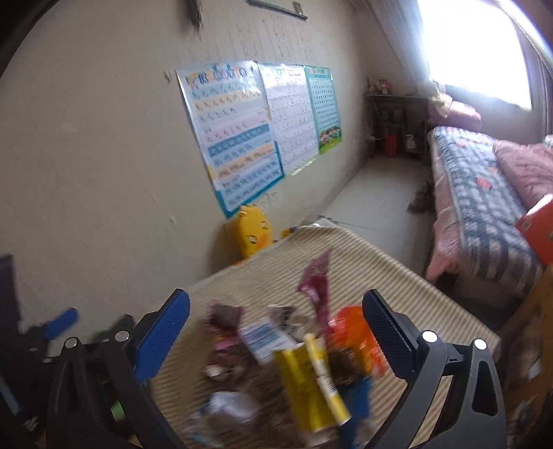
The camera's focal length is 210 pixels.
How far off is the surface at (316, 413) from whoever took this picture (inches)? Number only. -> 6.2
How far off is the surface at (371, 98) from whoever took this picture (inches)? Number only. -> 70.1
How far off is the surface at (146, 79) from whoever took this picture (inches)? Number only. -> 16.1
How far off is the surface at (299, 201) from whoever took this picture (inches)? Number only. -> 46.4
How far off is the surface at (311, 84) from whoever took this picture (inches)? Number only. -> 40.2
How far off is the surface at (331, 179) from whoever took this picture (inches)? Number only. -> 56.8
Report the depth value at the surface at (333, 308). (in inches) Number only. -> 13.9
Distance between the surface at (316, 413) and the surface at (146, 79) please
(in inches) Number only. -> 31.6
